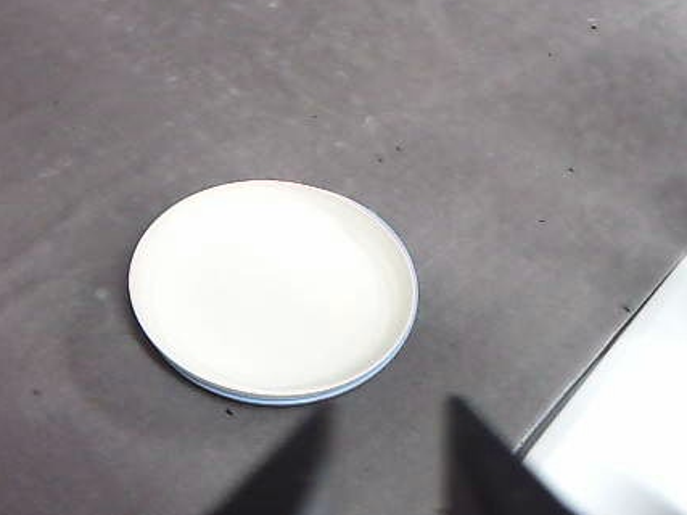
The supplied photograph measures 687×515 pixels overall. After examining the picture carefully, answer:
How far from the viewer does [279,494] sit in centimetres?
9.1

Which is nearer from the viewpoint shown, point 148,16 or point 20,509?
point 20,509

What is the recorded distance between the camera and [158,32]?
29.66 inches

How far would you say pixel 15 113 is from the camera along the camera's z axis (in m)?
0.66

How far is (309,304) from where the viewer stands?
1.790 feet

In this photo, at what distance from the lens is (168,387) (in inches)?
19.77

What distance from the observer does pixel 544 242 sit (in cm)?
61.5

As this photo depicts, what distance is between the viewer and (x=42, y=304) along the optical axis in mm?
536

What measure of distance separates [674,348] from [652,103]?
12.47 inches

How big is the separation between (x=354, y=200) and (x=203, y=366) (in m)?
0.20

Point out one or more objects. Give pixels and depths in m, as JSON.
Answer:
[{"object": "white plate", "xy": [271, 288], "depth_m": 0.552}]

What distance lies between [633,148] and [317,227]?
0.34 metres

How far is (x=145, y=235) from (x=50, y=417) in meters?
0.14

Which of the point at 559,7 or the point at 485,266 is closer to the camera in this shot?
the point at 485,266

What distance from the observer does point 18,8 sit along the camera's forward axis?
2.478 feet

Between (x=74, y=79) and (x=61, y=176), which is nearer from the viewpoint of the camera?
(x=61, y=176)

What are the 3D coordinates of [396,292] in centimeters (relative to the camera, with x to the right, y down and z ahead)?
(4.0, 2.6, 55.2)

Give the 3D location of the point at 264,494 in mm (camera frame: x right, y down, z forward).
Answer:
(-10, 29, 91)
